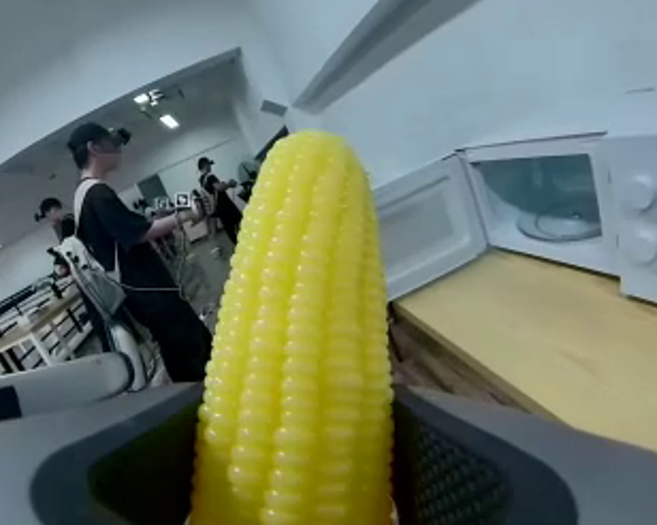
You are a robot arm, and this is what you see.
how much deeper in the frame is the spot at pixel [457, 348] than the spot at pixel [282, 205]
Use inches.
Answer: about 16.9 inches
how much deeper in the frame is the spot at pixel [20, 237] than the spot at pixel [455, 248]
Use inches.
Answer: about 105.3 inches
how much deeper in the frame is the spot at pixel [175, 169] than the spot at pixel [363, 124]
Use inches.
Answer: about 116.6 inches
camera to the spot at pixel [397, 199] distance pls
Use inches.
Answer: about 26.2 inches
